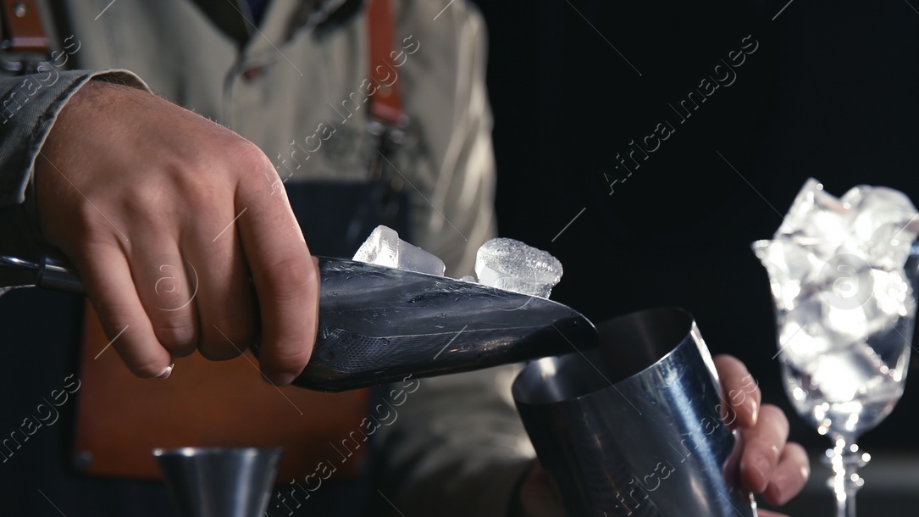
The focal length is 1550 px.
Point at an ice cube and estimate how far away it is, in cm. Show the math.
Pixel: (397, 253)
Opposite edges: (362, 243), (446, 269)
Size in pixels = sqrt((446 - 362)**2 + (269 - 243)**2) = 88 px
True size ~ 3.7 cm
Depth = focal length * true size / size in pixels = 1550 * 3.7 / 88 = 65.2 cm
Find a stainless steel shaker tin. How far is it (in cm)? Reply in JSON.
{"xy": [650, 468], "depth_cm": 67.7}
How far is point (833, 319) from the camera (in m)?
0.81
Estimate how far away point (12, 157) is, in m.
0.63
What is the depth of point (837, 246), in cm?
79.3
